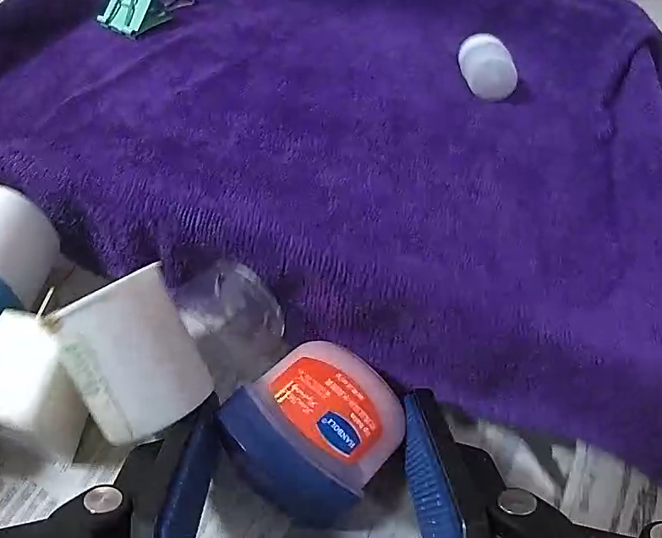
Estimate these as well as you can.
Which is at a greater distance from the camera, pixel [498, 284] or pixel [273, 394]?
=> Pixel [498, 284]
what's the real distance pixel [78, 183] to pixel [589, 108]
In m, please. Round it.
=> Around 0.21 metres
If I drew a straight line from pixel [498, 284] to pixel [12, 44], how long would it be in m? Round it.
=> Around 0.27 metres
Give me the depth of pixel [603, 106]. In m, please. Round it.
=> Around 0.21 metres
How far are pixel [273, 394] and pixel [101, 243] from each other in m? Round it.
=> Around 0.07 metres
